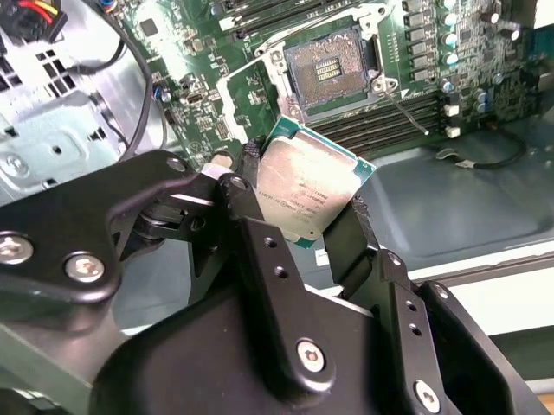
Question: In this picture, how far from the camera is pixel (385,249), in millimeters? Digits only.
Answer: 129

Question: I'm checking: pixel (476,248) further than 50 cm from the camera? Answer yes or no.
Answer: No

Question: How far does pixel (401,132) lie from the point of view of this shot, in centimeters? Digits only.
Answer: 30.0

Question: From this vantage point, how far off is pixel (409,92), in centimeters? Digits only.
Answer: 28.2

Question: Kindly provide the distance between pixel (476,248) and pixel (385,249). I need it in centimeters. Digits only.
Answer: 11.2

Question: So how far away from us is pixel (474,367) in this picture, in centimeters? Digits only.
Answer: 9.3

